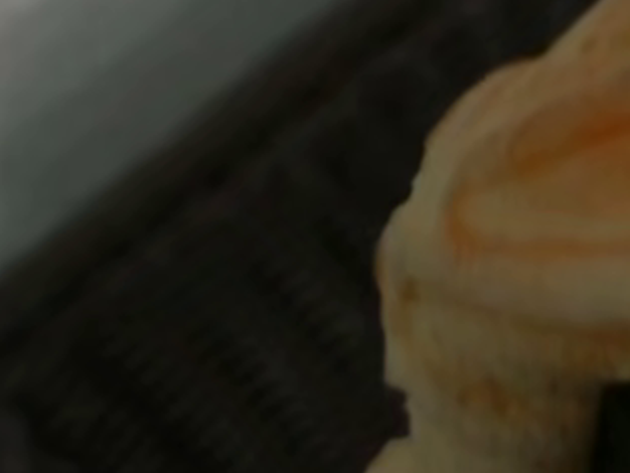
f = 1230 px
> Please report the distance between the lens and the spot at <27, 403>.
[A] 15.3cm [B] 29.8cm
[B] 29.8cm
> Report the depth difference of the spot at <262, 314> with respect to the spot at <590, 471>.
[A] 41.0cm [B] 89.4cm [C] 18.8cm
[C] 18.8cm
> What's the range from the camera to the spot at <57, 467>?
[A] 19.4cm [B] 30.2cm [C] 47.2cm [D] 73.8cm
[B] 30.2cm
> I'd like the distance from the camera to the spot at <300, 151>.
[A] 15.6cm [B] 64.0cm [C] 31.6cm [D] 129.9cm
[C] 31.6cm
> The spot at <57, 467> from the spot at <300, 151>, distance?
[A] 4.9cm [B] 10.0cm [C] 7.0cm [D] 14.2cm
[B] 10.0cm
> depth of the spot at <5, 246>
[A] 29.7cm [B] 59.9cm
[A] 29.7cm
